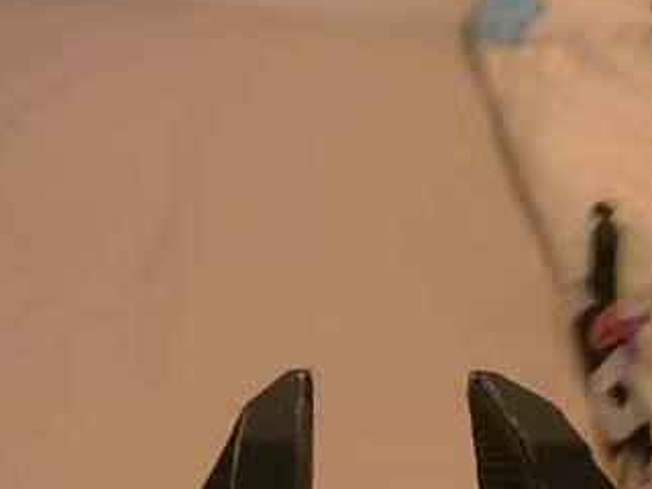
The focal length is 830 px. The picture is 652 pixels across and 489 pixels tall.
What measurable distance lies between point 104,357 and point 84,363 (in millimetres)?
13

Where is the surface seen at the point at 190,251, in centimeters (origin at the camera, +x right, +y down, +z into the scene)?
(-10.2, 0.6, 63.2)

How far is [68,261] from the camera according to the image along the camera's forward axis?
24.03 inches

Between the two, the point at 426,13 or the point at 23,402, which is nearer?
the point at 23,402

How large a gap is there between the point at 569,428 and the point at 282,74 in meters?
0.77

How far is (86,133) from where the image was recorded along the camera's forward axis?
758mm

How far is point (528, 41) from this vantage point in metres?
0.85

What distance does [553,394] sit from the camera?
22.13 inches

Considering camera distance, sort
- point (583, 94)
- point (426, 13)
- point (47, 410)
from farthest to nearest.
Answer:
point (426, 13)
point (583, 94)
point (47, 410)

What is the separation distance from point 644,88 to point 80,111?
1.745 ft

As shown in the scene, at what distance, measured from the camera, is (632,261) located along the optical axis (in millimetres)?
556

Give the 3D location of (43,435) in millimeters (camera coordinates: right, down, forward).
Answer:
(-169, 114, 494)

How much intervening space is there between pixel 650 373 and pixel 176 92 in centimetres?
50.3

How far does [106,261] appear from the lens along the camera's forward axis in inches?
24.17

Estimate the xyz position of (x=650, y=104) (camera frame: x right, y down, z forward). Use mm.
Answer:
(303, -129, 783)

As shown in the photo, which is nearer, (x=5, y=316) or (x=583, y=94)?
(x=5, y=316)

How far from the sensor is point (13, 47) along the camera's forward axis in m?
0.83

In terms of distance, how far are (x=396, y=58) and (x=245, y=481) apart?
829mm

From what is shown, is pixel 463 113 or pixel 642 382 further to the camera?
pixel 463 113

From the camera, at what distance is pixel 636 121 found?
2.490 feet

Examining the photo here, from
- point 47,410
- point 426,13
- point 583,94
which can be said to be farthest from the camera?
point 426,13

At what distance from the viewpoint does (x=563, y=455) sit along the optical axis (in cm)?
8.5

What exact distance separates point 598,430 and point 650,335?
7.8 centimetres
